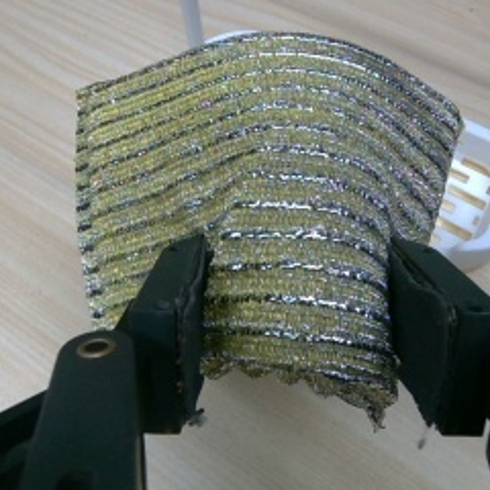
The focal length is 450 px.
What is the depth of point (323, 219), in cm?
9.0
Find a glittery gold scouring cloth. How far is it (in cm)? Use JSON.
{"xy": [270, 143], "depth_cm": 9.6}
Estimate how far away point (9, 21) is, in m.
0.271
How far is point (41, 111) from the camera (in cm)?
24.2
